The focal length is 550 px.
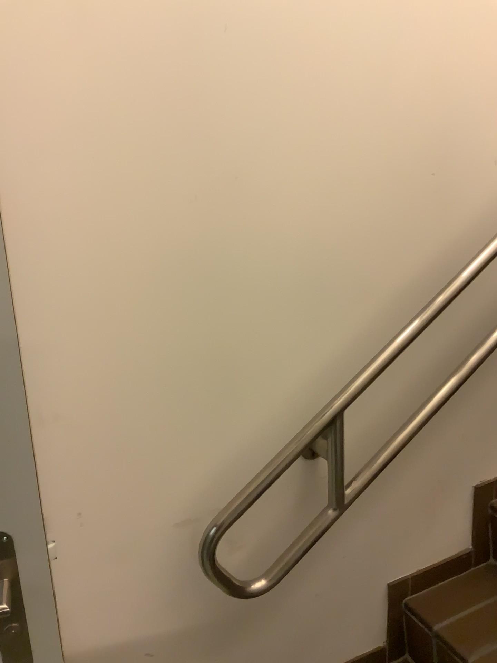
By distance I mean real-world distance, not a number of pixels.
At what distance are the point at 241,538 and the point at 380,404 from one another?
1.36 ft

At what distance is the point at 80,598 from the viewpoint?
3.27 feet

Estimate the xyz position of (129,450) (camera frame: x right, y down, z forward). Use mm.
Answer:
(-210, 225, 987)

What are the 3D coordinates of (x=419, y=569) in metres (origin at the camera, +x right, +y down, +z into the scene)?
(0.43, 0.61, 1.38)

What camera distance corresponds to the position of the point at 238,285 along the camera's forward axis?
1.02 meters

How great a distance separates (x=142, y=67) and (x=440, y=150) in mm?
640

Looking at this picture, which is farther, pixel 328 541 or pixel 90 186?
pixel 328 541

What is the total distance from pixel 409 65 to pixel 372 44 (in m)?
0.09

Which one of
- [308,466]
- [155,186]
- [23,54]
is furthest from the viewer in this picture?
[308,466]

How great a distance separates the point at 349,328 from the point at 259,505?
409mm

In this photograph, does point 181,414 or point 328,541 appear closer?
point 181,414

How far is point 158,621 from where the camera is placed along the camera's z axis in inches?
42.6

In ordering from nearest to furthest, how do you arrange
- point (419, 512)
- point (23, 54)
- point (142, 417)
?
point (23, 54) < point (142, 417) < point (419, 512)

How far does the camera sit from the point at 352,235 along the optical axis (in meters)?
1.11

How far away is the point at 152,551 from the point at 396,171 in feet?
2.90

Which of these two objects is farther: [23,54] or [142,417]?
[142,417]

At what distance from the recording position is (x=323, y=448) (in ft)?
3.65

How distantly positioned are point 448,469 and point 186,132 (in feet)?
3.29

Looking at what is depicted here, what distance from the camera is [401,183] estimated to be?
1.13 m

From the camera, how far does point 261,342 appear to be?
106cm

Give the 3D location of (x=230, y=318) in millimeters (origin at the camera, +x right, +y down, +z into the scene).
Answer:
(-31, -10, 1024)

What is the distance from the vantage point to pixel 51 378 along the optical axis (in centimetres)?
90

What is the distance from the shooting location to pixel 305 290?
108 centimetres
